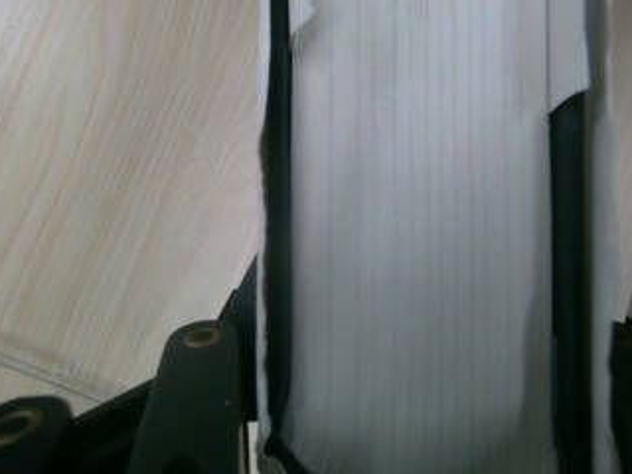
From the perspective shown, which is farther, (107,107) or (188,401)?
(107,107)

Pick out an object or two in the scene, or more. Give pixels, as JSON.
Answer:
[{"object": "white page block", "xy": [419, 237]}]

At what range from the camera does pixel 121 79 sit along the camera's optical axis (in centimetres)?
28.1

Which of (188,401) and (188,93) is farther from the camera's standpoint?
(188,93)

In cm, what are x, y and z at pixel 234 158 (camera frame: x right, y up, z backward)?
(-5.1, 4.9, -27.0)

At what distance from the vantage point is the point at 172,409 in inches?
2.35

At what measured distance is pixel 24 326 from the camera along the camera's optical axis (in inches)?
10.61

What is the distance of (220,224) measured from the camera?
0.267m

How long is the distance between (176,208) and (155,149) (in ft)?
0.134

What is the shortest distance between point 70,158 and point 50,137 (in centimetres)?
2.0

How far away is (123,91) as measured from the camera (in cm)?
28.0

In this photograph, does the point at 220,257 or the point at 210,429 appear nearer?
the point at 210,429

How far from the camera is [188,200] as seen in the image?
270 mm

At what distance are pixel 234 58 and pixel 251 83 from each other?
0.069ft

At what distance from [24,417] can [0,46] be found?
31.8 centimetres

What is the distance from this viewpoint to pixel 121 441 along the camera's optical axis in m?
0.066

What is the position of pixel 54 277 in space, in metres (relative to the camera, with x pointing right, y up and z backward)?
(-0.160, -0.025, -0.271)

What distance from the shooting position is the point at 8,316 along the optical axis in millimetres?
271
